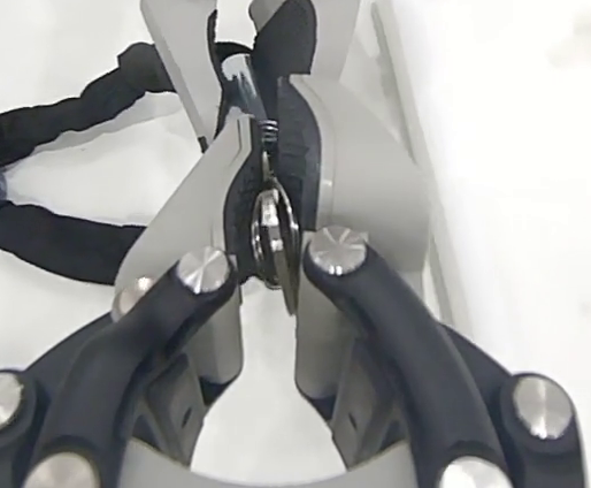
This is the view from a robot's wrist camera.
(1) how far past the surface at (x=368, y=366) is the surface at (x=266, y=52), depth-wise
Roughly is fine. Write numbers in words.
Solution: Three inches
(2) Find the distance between the surface at (x=153, y=167) and the camera. Roughly is fine. Write numbers in words.
Solution: Twelve inches
(3) How much more distant from the viewpoint is the surface at (x=273, y=455) than the surface at (x=503, y=327)? Roughly is fine. Write numbers in words.
Solution: Two inches
(4) Based on this photo, what's the distance between the surface at (x=153, y=167) and the surface at (x=273, y=455)? Roughly is fine. Write numbers in words.
Solution: Six inches
(5) What depth does the camera see the surface at (x=97, y=243) at? Roughly is fine. Write numbers in words.
Solution: Eleven inches
(6) Please tell me the depth of the surface at (x=99, y=210) as seen from the camera. Roughly is fine. Write numbers in words.
Solution: Twelve inches
